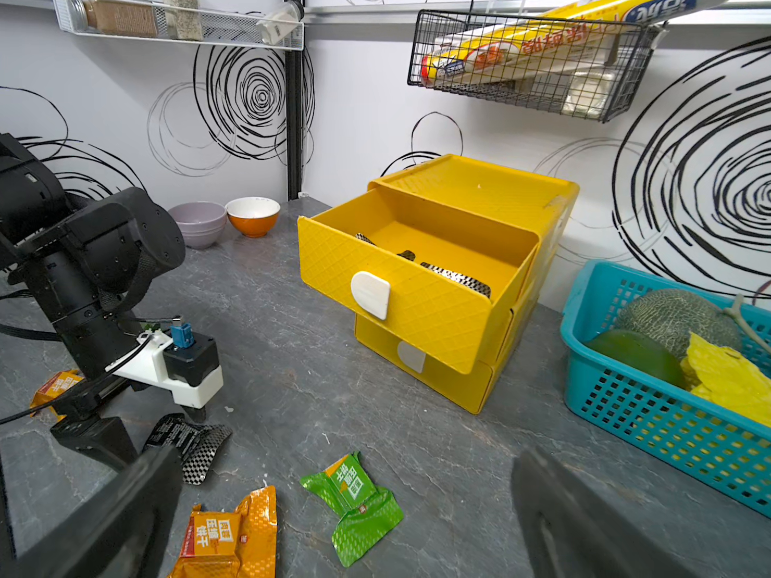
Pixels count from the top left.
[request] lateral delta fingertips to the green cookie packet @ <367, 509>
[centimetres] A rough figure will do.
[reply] Right 2 cm
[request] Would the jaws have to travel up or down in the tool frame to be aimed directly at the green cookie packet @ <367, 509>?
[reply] Down
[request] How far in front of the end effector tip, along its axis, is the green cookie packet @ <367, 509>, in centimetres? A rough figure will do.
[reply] 13 cm
